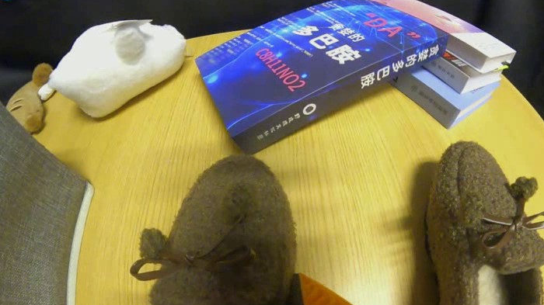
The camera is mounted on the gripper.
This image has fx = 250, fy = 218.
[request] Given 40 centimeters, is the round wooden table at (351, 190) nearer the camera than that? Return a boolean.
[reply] true
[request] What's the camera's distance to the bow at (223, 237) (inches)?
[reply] roughly 4.6 inches
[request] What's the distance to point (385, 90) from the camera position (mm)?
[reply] roughly 301 millimeters
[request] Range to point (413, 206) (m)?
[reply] roughly 0.189 meters
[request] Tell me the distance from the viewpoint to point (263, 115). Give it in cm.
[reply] roughly 21.5 centimeters
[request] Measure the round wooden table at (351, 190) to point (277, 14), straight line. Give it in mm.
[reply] roughly 477 millimeters
